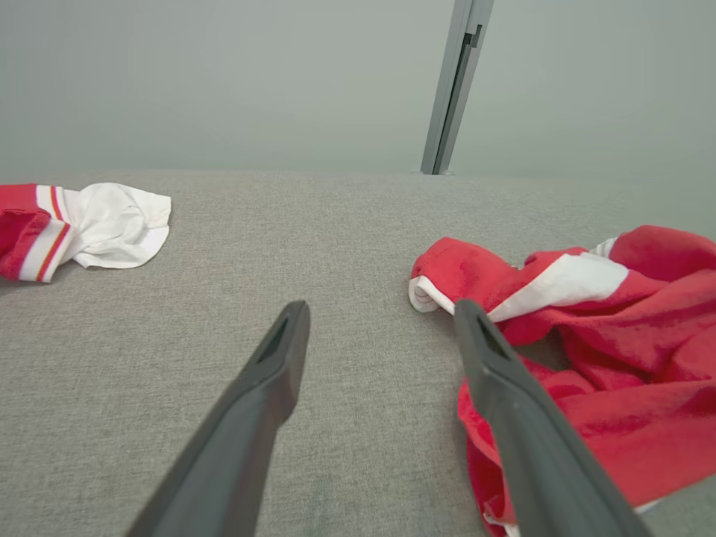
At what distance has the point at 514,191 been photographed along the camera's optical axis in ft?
1.411

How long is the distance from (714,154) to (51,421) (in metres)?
1.267

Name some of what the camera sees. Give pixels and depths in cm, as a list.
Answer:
- garment [658,372]: 18.7 cm

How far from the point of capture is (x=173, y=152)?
2.081ft

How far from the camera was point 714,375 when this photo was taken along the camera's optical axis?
0.166 meters

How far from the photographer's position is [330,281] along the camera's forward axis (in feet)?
0.886

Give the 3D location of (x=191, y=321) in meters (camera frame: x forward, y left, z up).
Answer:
(0.237, 0.103, -0.033)

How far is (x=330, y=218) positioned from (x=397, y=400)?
0.607 feet

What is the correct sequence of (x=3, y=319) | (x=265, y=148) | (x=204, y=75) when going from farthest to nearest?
(x=265, y=148)
(x=204, y=75)
(x=3, y=319)

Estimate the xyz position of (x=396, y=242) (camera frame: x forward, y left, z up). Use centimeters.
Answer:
(31.3, -3.3, 2.2)

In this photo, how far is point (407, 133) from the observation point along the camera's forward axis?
2.228 feet

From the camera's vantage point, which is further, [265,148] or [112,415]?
[265,148]

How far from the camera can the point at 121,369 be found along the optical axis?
8.29 inches

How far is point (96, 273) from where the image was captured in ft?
0.865

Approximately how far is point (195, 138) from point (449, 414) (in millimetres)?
608

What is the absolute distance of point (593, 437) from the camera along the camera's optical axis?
0.545ft

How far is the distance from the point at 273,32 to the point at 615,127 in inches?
27.99

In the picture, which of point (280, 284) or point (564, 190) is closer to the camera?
point (280, 284)
